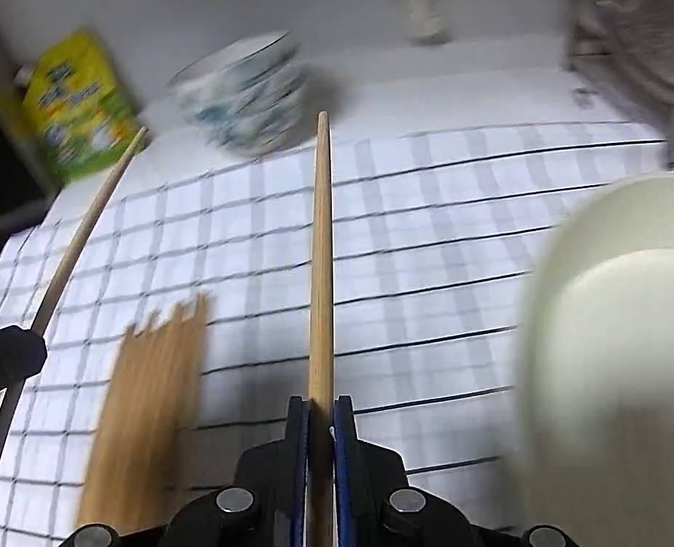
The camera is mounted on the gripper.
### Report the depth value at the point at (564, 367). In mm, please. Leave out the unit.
209

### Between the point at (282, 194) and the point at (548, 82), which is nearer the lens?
point at (282, 194)

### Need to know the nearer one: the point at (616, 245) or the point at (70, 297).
point at (616, 245)

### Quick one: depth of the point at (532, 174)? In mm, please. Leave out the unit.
336

